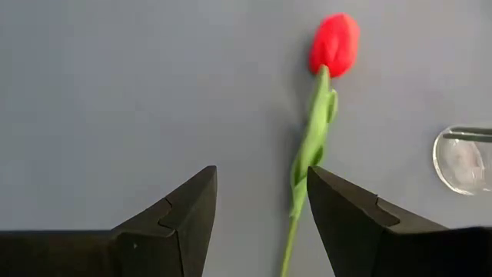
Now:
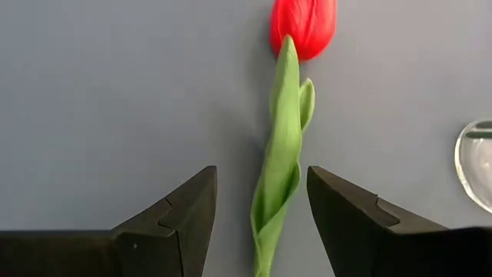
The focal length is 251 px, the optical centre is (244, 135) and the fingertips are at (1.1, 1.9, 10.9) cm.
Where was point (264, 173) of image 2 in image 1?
[300, 153]
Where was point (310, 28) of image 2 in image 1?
[338, 57]
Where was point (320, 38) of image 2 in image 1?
[345, 64]
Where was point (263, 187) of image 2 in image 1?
[298, 163]
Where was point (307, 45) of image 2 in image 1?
[335, 69]
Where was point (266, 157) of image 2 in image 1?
[302, 142]
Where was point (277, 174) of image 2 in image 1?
[309, 154]
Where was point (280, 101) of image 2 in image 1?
[314, 106]
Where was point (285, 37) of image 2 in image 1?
[321, 65]
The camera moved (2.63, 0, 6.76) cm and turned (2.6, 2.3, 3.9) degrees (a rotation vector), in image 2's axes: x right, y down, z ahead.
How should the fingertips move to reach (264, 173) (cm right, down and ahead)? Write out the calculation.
Match in image 1: (300, 153)
Lens distortion: small
With the camera's turn undone = (300, 153) rotated by (-2.6, -2.3, -3.9) degrees = (291, 161)
Disparity in x = 291 - 264 = 27 px
Pixels from centre = 291 - 244 = 47 px
Depth = (focal length * move right - pixels from centre * move ahead) / disparity = (251 * 2.63 - 47 * 6.76) / 27 = (660.13 - 317.72) / 27 = 342.41 / 27 = 12.7 cm
Right of the camera = (x - centre x) * depth / focal length = (264 - 244) * 12.7 / 251 = 1.0 cm
Down from the camera = (y - centre y) * depth / focal length = (173 - 135) * 12.7 / 251 = 1.9 cm
From the fingertips = (right, down, depth) - fingertips = (1.0, 1.9, 12.7) - (1.1, 1.9, 10.9) = (-0.1, 0.0, 1.8) cm
Between the fingers? no
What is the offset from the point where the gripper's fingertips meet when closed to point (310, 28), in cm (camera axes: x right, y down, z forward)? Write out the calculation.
Match in image 1: (338, 57)
Lens distortion: small
With the camera's turn undone = (338, 57) rotated by (-2.6, -2.3, -3.9) degrees = (321, 65)
Disparity in y = 65 - 28 = 37 px
Pixels from centre = 65 - 135 = -70 px
Depth = (focal length * move down - pixels from centre * move ahead) / disparity = (251 * 0 - (-70) * 6.76) / 37 = (0 - (-473.2)) / 37 = 473.2 / 37 = 12.8 cm
Right of the camera = (x - centre x) * depth / focal length = (310 - 244) * 12.8 / 251 = 3.4 cm
Down from the camera = (y - centre y) * depth / focal length = (28 - 135) * 12.8 / 251 = -5.5 cm
From the fingertips = (right, down, depth) - fingertips = (3.4, -5.5, 12.8) - (1.1, 1.9, 10.9) = (2.3, -7.4, 1.9) cm
Between the fingers? no
